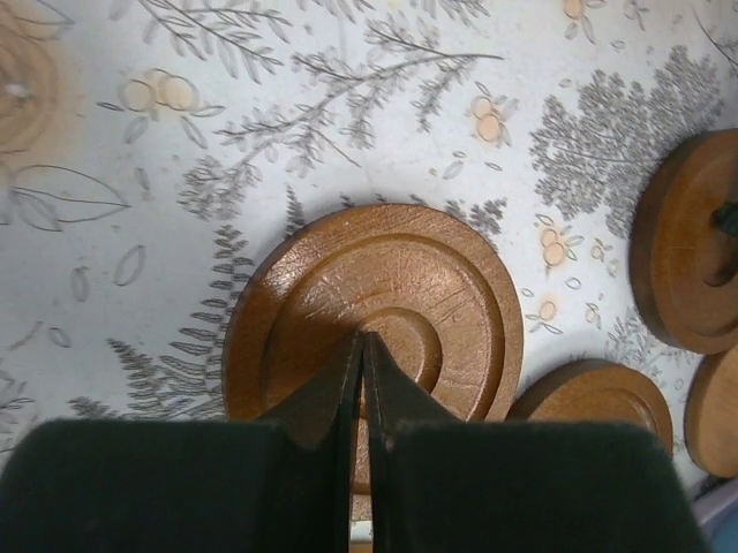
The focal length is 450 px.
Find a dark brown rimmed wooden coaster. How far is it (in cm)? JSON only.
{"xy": [683, 256], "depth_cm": 20.3}
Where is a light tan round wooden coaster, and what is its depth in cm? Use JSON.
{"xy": [593, 388], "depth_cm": 19.0}
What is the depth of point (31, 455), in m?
0.032
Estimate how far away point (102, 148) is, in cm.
11.7
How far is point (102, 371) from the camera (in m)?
0.125
